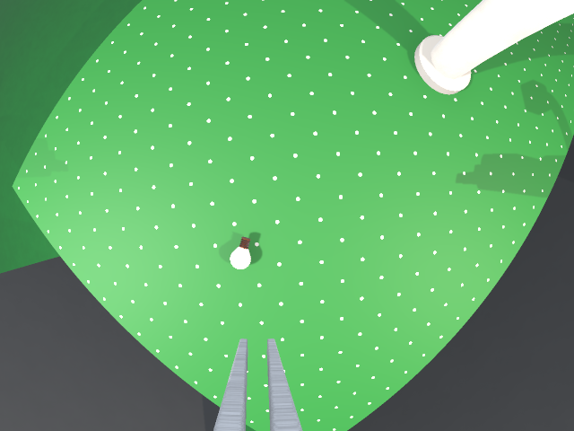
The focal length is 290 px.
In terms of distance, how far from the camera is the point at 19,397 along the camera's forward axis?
0.923 feet

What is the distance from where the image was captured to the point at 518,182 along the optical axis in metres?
0.354

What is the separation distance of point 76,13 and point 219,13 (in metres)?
1.657

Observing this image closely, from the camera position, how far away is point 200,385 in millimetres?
370

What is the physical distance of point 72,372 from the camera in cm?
43.9

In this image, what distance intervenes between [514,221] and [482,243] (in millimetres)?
77

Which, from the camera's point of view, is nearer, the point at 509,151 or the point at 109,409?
the point at 509,151

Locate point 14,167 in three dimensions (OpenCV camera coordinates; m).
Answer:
(-1.615, -0.293, 1.132)

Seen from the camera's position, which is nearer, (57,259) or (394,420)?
(394,420)

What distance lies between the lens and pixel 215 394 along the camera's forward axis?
0.371 m

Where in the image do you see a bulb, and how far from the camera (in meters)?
(241,255), 0.333 meters

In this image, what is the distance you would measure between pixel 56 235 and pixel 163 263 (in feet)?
0.669

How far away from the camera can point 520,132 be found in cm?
34.9

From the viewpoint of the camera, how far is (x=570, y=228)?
41.9 centimetres

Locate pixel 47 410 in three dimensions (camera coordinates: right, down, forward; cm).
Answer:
(-44.8, 38.0, 31.5)

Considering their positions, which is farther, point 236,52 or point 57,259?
point 57,259

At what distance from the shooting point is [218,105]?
343 mm

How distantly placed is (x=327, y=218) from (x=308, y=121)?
0.406 feet
